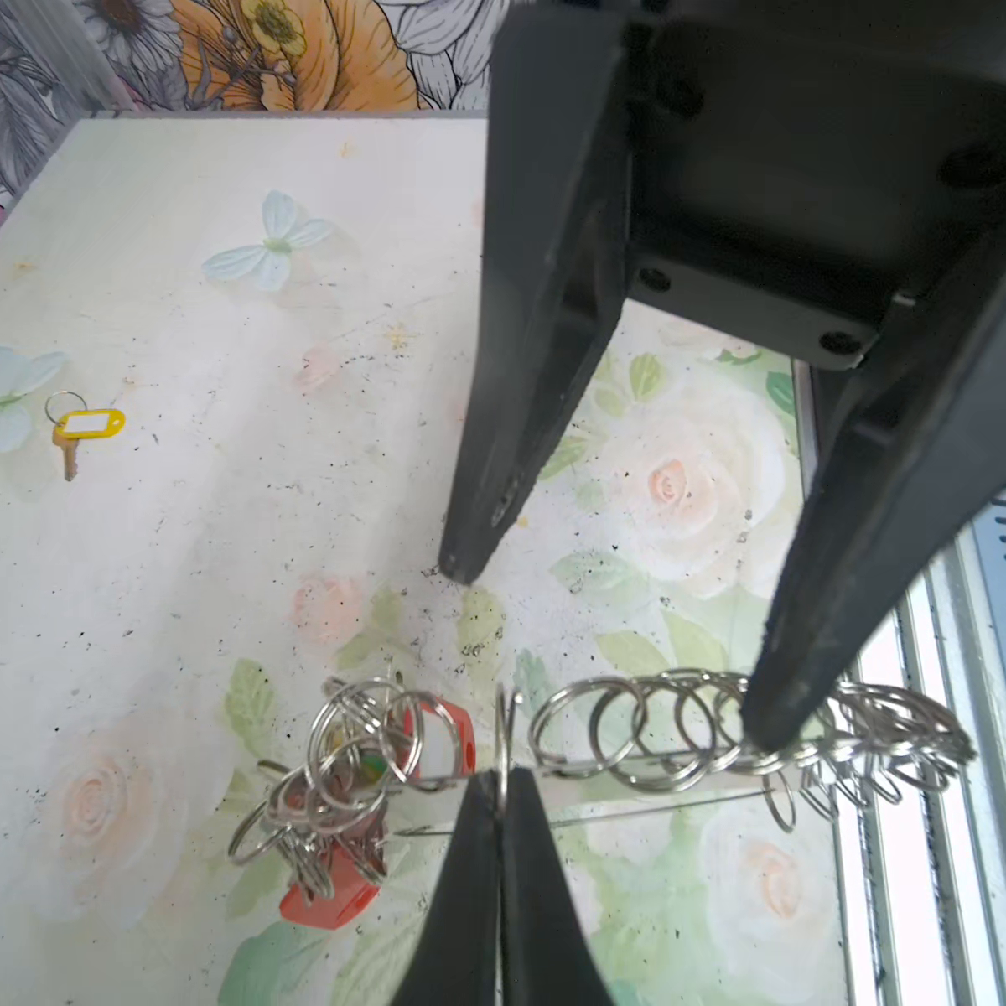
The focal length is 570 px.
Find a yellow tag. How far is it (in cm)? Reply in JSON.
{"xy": [90, 424], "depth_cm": 42.6}
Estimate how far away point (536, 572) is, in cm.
34.2
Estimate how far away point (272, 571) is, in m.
0.36
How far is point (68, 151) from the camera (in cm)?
58.7
